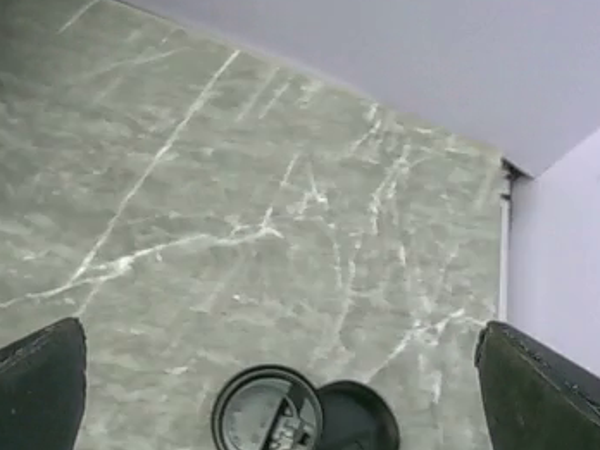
### Tell me the distance from the viewpoint to point (397, 243).
A: 34.4 centimeters
B: 8.5 centimeters
C: 17.1 centimeters
D: 69.0 centimeters
D

### Estimate the real-world distance between point (518, 233) and point (535, 45).
A: 14.1 centimeters
B: 36.0 centimeters
C: 22.5 centimeters
D: 57.5 centimeters
C

### Depth estimate for point (535, 45), please.
A: 64.5 centimeters
B: 136.9 centimeters
C: 94.0 centimeters
A

### Can you measure point (397, 243) to point (499, 119)?
A: 13.2 centimeters
B: 18.7 centimeters
C: 9.4 centimeters
B

